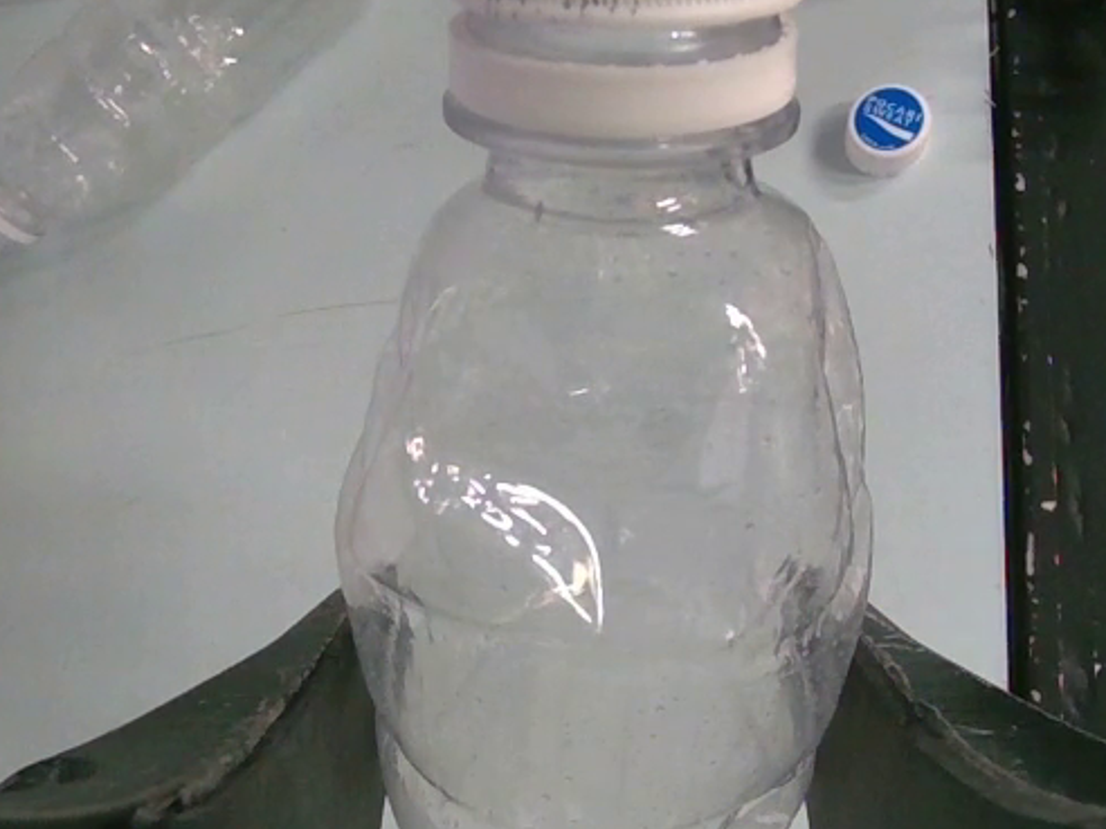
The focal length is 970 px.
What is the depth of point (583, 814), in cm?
10.0
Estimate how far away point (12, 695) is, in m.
0.396
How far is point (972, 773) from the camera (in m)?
0.073
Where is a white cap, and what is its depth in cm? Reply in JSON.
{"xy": [889, 122], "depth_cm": 34.5}
